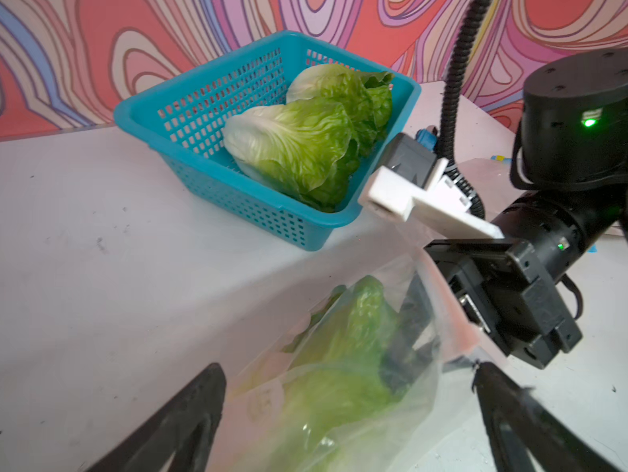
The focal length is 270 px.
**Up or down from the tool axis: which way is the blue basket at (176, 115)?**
Up.

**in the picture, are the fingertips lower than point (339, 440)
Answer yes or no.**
No.

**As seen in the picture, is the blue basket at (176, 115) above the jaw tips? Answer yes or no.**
Yes.

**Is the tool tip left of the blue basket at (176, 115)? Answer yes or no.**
no

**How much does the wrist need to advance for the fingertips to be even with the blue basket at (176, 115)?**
277 millimetres.

